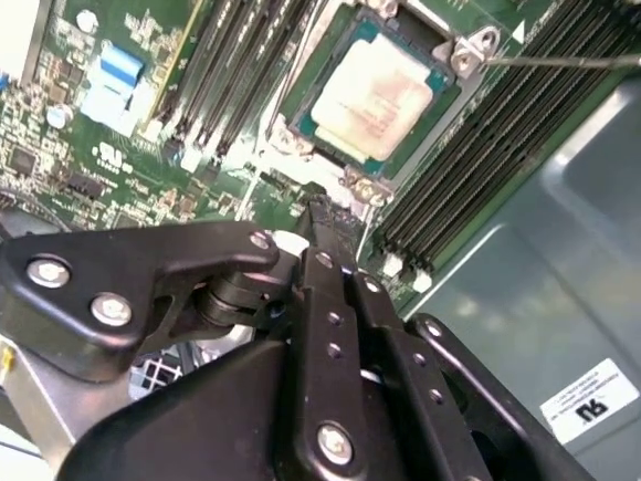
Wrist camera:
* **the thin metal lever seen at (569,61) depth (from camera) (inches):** 5.6
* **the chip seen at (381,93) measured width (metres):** 0.042
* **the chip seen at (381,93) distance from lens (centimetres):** 19.0
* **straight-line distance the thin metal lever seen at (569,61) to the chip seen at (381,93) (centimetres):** 7.0
